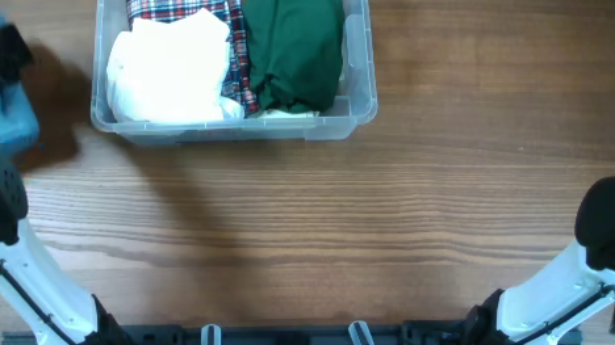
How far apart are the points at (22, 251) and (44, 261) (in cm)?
5.8
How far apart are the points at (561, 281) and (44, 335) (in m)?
0.529
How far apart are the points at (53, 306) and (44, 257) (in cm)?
5.1
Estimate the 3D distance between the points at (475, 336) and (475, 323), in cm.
1.8
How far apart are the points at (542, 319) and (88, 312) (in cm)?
48.6
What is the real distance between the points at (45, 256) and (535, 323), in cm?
51.5
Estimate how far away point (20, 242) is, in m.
0.545
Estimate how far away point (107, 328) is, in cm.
69.7
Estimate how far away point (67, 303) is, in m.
0.634
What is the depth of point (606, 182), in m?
0.508
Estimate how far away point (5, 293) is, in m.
0.579
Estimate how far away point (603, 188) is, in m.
0.509
